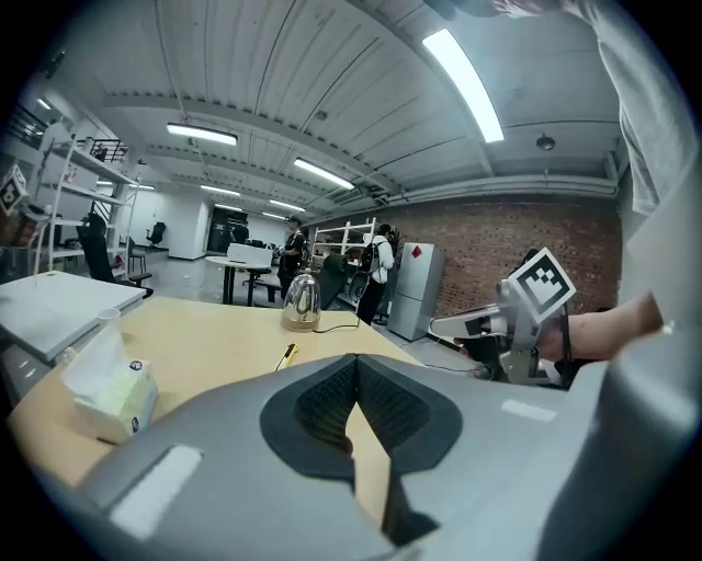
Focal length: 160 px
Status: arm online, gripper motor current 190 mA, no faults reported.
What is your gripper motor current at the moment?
My gripper motor current is 190 mA.
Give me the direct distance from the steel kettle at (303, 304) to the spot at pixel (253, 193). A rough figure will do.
about 18 feet
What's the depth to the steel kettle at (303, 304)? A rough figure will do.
about 2 feet
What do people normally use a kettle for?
Boiling water.
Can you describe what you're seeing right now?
I see a large workspace with a brick wall and people in the background, and a wooden table in front of my gripper holding a shiny kettle, a box of tissues and a yellow cutter-like tool.
